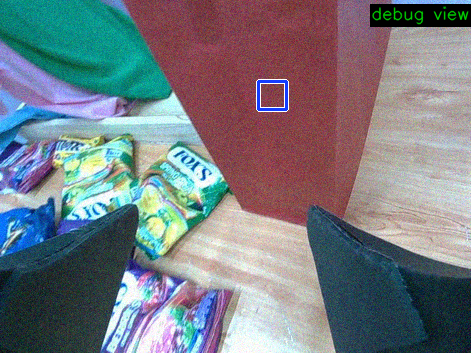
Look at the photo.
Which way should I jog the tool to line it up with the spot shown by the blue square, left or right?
Right.
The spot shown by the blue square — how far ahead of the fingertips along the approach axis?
5.7 cm or so.
